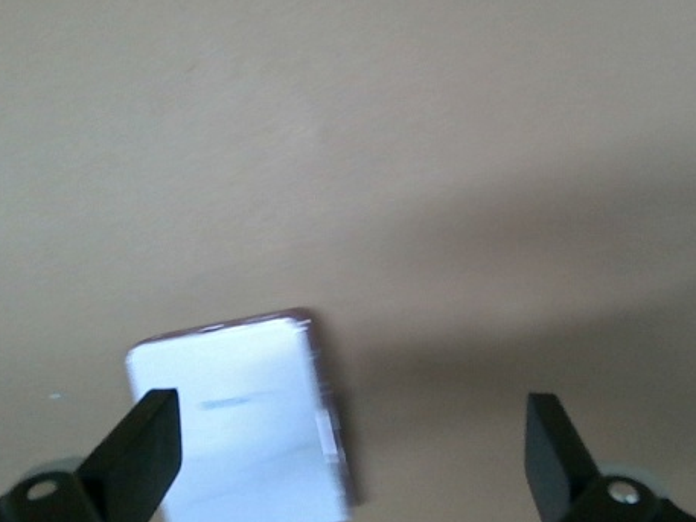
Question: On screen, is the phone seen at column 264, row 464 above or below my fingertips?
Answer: below

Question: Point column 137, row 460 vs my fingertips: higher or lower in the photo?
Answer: lower

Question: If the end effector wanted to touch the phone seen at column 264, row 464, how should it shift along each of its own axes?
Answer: 0.041 m to the left, 0.054 m down, 0.061 m forward

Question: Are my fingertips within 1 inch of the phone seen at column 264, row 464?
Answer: no

